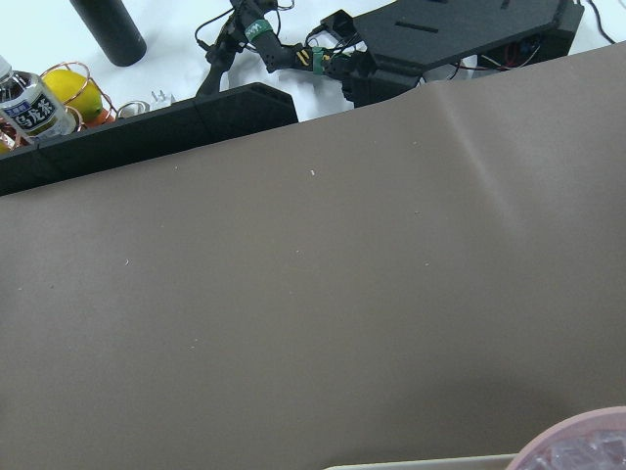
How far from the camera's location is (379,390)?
0.38 meters

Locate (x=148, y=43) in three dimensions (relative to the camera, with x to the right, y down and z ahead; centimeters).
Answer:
(-29.3, -34.4, 80.4)

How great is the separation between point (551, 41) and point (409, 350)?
42.1 centimetres

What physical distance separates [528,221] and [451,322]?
12.5cm

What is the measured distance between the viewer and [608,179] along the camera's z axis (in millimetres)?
433

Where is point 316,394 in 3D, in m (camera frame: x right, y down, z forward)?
(0.002, 0.132, 0.384)

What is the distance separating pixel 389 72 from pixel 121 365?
422mm

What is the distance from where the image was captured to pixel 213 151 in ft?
1.74

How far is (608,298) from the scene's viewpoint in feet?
1.25

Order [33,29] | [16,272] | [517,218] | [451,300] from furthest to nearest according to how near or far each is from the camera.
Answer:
[33,29]
[16,272]
[517,218]
[451,300]

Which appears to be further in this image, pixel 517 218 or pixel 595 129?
pixel 595 129

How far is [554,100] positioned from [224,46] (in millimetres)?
464

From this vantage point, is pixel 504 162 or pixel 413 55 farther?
pixel 413 55

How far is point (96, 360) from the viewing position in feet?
1.41

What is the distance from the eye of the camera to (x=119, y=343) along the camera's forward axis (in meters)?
0.43

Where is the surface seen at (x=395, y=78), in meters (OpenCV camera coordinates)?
(0.094, -0.182, 0.521)

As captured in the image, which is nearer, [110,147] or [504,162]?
[504,162]

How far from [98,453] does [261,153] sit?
0.33 meters

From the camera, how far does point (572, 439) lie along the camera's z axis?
0.28 meters

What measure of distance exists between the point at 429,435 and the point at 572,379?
0.12 m

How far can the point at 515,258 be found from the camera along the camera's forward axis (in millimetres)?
412

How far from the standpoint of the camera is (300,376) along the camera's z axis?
0.39 m

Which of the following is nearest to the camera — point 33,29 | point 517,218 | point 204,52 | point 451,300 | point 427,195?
point 451,300
